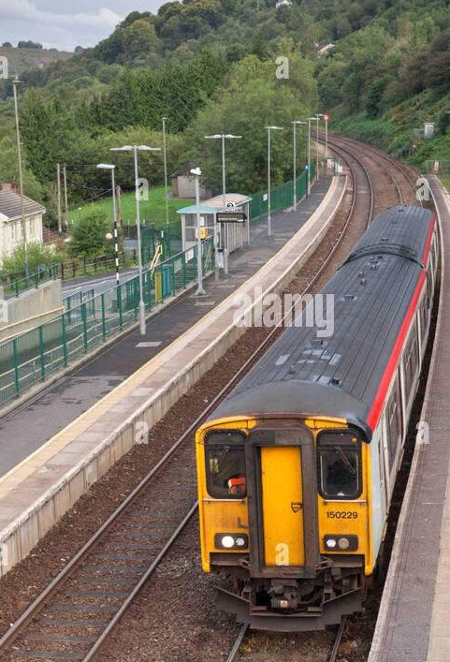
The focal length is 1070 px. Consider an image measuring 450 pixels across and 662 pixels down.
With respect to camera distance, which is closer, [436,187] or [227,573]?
[227,573]

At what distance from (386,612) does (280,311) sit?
85.0 ft

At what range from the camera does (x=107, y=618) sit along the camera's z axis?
1631 cm

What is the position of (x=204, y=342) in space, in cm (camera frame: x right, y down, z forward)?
(-65, 36, 3453)

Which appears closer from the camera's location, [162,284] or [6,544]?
[6,544]

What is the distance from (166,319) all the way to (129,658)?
24.5 meters

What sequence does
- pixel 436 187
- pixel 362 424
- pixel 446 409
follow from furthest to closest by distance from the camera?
1. pixel 436 187
2. pixel 446 409
3. pixel 362 424

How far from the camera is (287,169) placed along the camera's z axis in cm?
7691

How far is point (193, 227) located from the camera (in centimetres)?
5103

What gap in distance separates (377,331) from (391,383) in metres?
1.92

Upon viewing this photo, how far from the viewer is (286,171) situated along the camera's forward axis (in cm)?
7810

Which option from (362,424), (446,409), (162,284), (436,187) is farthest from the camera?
(436,187)

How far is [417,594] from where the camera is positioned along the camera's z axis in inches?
623

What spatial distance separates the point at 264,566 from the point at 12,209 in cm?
5473

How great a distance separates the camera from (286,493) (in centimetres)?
1429

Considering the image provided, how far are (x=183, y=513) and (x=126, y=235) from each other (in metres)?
50.2

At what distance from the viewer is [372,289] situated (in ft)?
73.6

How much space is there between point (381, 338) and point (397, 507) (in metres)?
3.41

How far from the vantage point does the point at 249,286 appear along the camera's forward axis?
4425 centimetres

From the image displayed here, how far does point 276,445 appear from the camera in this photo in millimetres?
14133

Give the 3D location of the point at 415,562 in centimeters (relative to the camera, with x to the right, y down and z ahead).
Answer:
(305, 370, 1697)

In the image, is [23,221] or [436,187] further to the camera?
[436,187]

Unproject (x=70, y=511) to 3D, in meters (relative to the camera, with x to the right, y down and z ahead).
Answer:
(-3.00, 3.52, 21.01)
